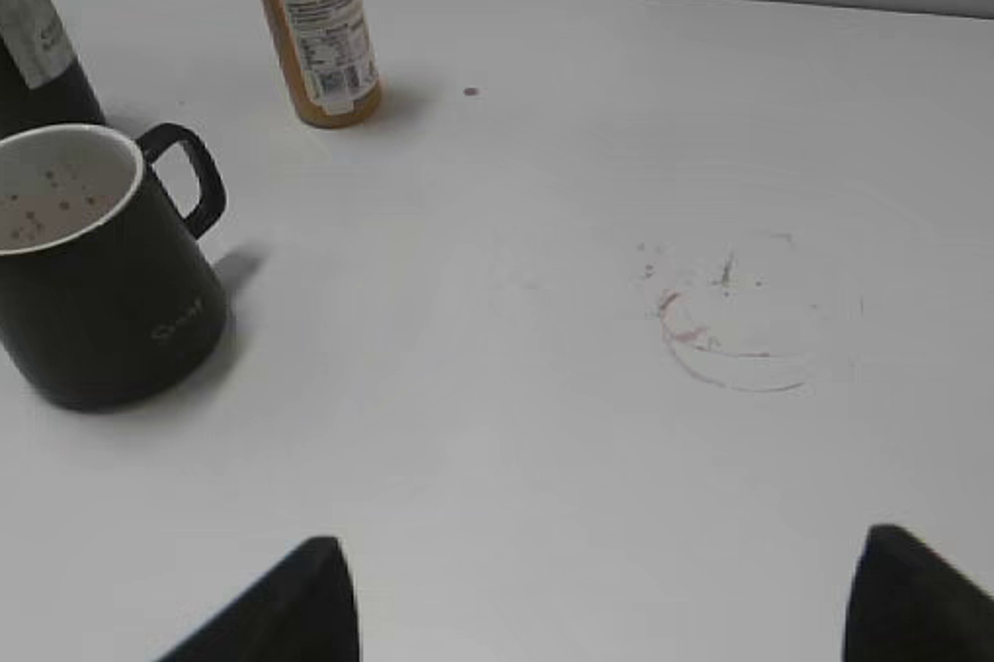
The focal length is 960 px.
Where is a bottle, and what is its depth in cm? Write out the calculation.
Location: (315, 14)
Edges: (278, 56), (368, 37)
Size in pixels = √((368 - 278)² + (56 - 37)²) = 92 px
Physical size ≈ 4.8 cm
Depth = focal length × physical size / size in pixels = 960 × 4.8 / 92 = 50.1 cm
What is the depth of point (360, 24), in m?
0.516
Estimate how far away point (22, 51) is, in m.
0.474
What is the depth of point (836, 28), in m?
0.603
